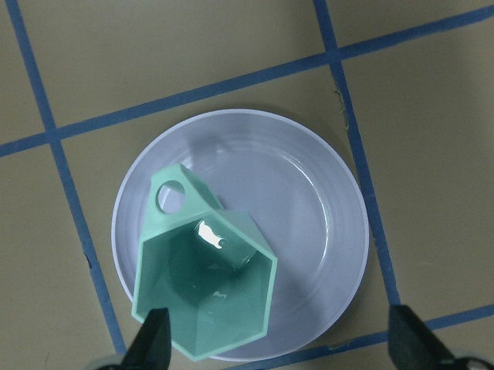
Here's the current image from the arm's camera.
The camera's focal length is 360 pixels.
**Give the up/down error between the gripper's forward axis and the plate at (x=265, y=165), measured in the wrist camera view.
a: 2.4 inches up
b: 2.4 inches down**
a

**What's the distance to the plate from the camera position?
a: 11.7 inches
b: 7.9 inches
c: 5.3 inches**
a

